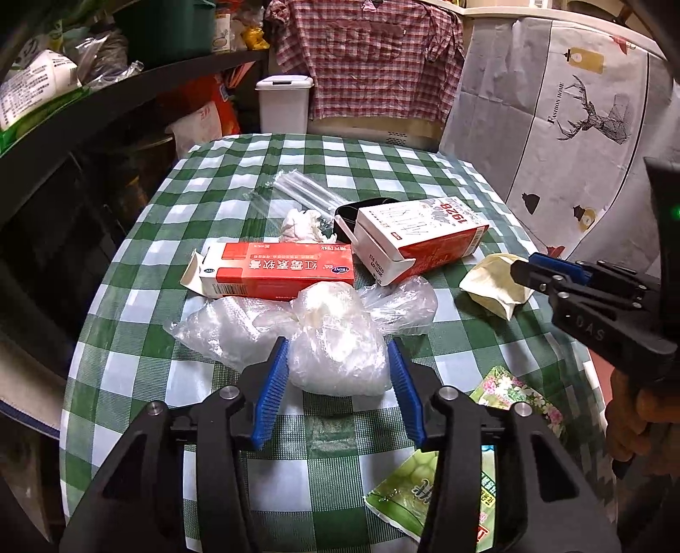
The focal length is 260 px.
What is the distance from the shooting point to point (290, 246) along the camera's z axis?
18.0cm

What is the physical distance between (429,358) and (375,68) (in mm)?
1136

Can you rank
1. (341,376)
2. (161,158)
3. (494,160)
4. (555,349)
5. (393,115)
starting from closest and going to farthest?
(341,376)
(555,349)
(161,158)
(494,160)
(393,115)

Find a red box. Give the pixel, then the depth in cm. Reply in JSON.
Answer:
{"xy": [276, 272], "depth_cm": 16.3}

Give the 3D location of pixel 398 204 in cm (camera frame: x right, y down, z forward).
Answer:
(4.7, -5.8, 20.2)

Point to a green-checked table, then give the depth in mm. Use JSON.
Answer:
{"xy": [340, 170], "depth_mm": 311}

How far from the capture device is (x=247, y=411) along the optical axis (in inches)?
2.69

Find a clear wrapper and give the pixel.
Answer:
(298, 192)

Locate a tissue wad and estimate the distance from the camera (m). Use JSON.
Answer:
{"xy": [302, 226], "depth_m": 0.194}

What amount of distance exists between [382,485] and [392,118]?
51.03 inches

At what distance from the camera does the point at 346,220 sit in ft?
0.681

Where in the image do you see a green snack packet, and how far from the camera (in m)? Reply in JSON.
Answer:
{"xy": [408, 489], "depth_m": 0.104}

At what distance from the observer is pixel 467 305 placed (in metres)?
0.196

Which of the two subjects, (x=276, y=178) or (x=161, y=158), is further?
(x=161, y=158)

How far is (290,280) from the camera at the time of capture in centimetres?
16.4

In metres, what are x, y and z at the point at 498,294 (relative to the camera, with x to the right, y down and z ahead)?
(0.128, 0.014, 0.185)

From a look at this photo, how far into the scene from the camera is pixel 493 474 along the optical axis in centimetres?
10.3

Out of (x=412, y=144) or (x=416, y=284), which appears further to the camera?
(x=412, y=144)

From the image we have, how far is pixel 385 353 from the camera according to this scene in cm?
11.8

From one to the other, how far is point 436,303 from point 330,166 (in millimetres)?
234

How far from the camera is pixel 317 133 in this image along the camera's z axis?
43.17 inches

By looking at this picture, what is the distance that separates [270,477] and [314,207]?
225mm

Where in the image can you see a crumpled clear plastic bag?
(336, 340)
